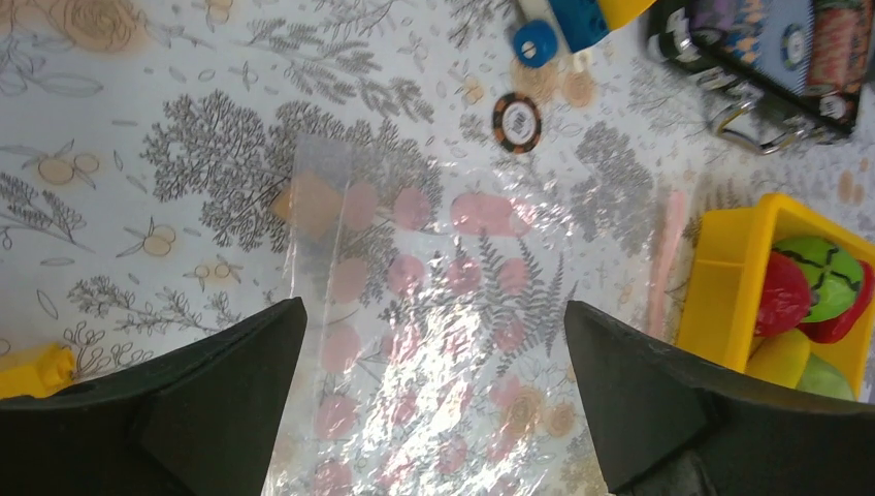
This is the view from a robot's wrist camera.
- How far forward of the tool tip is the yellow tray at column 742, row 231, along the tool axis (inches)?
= 6.5
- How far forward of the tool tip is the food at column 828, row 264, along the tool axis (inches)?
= 6.1
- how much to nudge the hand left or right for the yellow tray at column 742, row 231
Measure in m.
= 0.252 right
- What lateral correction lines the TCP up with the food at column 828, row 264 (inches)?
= 13.3 right
